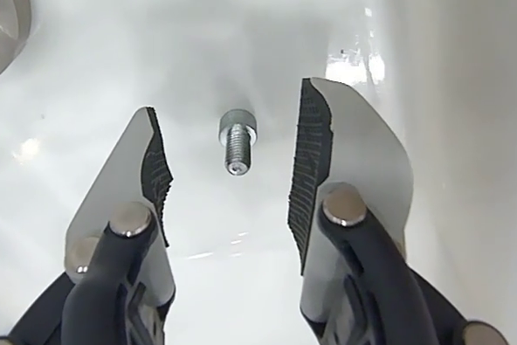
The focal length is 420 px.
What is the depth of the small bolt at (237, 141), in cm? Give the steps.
True span ~ 2.2 cm
Edge pixels: (237, 108), (237, 175)
Span in pixels = 175 - 108 = 67 px
Distance = focal length * true span / span in pixels = 420 * 2.2 / 67 = 13.8 cm
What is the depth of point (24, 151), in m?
0.152
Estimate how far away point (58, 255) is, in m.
0.195
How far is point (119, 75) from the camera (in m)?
0.132
